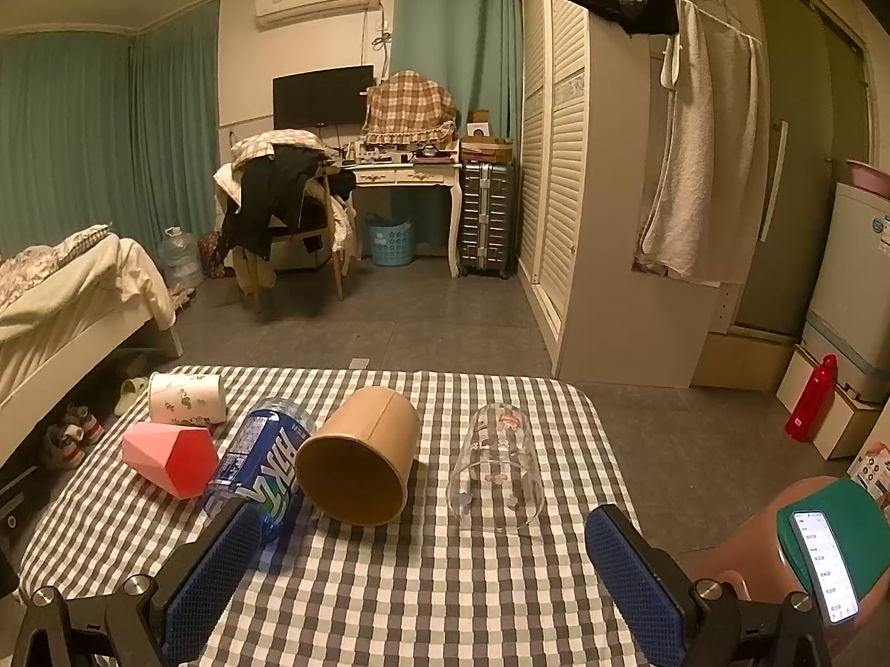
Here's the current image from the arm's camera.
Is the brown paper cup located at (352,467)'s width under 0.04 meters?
Nope.
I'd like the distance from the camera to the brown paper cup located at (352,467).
~327 millimeters.
